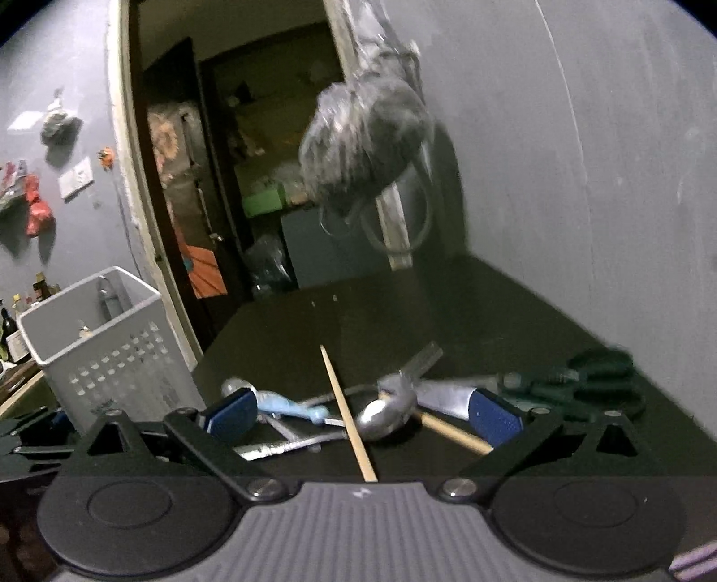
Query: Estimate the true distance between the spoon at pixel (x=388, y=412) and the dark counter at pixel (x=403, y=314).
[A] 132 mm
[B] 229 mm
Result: [B]
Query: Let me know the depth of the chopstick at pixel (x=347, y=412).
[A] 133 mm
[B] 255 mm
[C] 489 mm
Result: [B]
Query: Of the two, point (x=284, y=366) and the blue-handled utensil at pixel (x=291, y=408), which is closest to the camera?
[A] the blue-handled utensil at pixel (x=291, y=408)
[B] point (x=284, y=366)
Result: [A]
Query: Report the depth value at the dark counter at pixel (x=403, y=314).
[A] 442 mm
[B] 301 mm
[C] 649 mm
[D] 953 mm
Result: [A]
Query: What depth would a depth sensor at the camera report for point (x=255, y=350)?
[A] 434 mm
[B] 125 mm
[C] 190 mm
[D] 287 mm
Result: [A]
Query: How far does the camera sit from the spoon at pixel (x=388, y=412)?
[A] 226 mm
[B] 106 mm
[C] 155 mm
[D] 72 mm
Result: [A]
